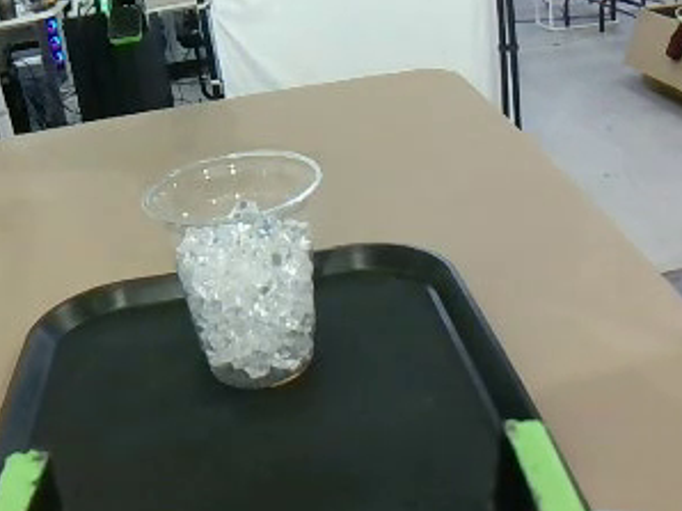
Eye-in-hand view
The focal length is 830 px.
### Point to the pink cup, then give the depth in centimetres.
I can't tell, because I don't see any pink cup.

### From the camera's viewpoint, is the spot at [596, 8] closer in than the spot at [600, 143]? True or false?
False.

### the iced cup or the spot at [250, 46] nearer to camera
It's the iced cup.

